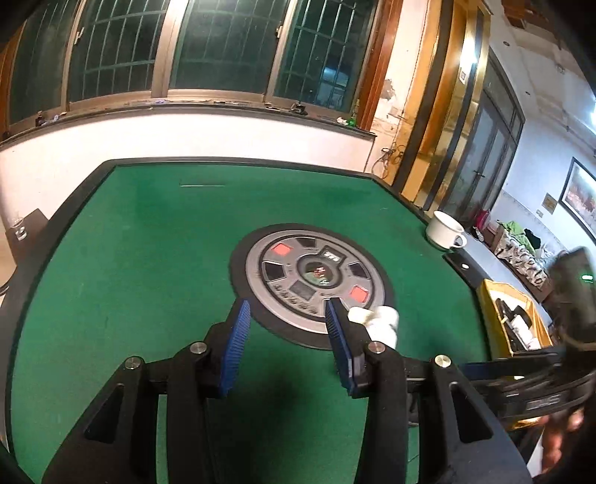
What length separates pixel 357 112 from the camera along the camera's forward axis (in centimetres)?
133.7

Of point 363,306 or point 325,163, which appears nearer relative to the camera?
point 363,306

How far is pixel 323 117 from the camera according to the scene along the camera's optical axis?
128.9 centimetres

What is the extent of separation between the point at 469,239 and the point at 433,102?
260.7cm

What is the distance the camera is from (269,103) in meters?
1.163

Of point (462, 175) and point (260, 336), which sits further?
point (462, 175)

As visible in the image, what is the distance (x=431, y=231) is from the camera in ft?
1.482

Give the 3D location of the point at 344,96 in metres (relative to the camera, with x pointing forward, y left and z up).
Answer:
(1.357, -0.413, 1.061)

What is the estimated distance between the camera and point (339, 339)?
84 mm

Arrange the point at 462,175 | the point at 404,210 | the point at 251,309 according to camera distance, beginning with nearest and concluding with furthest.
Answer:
the point at 251,309
the point at 404,210
the point at 462,175

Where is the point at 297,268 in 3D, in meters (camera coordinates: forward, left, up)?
(0.301, -0.013, -0.031)

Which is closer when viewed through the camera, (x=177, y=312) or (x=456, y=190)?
(x=177, y=312)

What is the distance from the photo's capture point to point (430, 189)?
1.447m

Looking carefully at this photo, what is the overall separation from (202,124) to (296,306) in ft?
3.740

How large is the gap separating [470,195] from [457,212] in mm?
378

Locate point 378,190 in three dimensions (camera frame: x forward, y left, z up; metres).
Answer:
(0.675, -0.291, 0.173)

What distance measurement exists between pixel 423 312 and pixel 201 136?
122.1cm

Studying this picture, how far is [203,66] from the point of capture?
95.1 cm

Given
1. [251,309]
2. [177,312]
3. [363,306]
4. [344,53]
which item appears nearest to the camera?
[177,312]

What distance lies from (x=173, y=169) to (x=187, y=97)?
849 mm

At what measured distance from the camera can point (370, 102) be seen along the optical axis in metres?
1.254

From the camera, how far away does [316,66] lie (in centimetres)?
118.8

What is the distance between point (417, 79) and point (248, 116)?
1.280 metres
